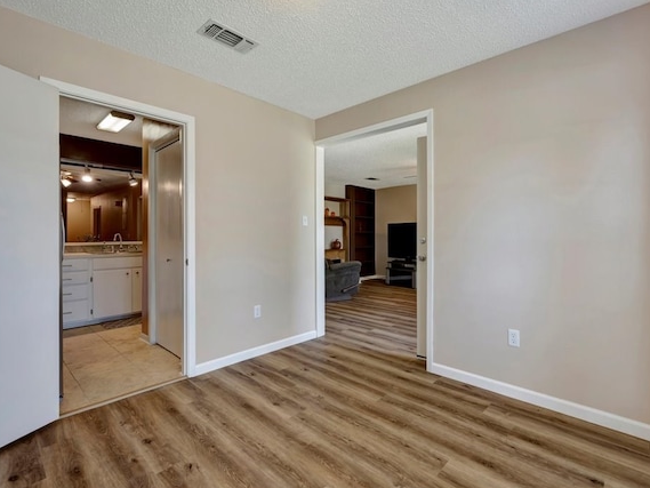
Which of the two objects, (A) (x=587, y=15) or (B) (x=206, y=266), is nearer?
(A) (x=587, y=15)

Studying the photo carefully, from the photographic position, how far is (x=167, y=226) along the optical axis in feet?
10.8

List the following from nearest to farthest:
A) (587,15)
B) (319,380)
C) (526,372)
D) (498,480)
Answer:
(498,480) < (587,15) < (526,372) < (319,380)

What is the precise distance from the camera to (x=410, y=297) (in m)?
6.12

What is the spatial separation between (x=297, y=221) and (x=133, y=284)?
276 cm

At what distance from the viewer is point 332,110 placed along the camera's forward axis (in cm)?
340

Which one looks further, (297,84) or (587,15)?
(297,84)

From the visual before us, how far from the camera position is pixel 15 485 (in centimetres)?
159

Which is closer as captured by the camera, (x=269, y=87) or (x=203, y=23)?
(x=203, y=23)

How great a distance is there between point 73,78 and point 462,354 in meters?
3.35

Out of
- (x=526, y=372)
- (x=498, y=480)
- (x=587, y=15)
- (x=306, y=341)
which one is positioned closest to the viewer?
(x=498, y=480)

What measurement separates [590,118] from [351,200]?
22.6 ft

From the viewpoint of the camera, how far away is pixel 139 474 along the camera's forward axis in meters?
1.64

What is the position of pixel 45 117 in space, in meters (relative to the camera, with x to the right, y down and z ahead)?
(-1.65, -0.76, 1.98)

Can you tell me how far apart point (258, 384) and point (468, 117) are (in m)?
2.62

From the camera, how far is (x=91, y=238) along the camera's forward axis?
18.4 ft

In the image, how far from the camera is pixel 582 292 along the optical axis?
1996mm

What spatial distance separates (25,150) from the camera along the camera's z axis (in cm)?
190

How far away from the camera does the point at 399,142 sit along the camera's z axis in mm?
4755

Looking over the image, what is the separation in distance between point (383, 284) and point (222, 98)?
5983mm

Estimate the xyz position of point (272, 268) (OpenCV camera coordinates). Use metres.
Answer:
(-0.52, 0.23, 3.31)

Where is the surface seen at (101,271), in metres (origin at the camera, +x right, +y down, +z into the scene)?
(-2.91, 0.35, 4.41)

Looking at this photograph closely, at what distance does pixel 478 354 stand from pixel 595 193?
1.36 metres
